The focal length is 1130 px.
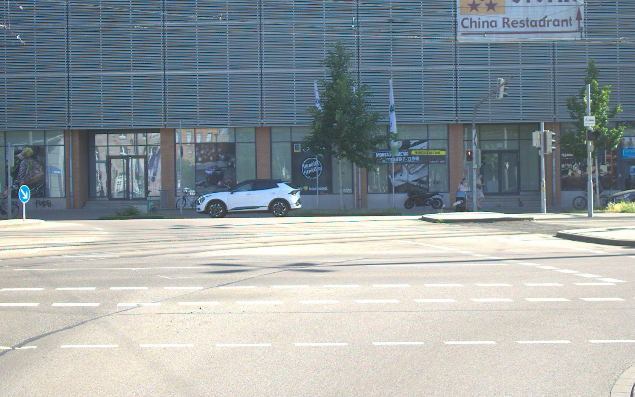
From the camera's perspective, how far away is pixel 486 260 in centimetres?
1971

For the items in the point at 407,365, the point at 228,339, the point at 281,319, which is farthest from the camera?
the point at 281,319

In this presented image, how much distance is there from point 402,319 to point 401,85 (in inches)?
1941

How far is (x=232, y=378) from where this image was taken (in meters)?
8.73

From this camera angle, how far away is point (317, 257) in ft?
66.4

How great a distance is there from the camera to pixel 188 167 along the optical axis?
6343cm

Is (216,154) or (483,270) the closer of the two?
(483,270)

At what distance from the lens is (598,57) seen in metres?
62.0

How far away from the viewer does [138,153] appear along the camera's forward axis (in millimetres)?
65669

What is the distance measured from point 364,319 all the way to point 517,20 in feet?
171

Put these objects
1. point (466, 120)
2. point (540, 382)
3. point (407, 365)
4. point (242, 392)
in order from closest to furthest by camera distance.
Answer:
1. point (242, 392)
2. point (540, 382)
3. point (407, 365)
4. point (466, 120)

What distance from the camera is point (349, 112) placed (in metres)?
53.0

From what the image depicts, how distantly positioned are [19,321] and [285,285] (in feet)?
14.6

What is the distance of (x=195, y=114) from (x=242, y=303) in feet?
164

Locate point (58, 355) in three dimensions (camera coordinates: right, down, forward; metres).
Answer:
(-2.17, 1.35, 9.58)

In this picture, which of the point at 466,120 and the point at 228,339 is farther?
the point at 466,120

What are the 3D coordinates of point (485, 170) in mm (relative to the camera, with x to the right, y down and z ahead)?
(8188, -1161, 54443)

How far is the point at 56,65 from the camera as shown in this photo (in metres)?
63.1

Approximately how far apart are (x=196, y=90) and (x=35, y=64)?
9182 millimetres

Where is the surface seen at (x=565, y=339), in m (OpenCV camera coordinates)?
(2.38, 1.37, 10.78)

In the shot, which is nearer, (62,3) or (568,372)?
(568,372)

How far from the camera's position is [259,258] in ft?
64.9

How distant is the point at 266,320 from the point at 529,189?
2143 inches
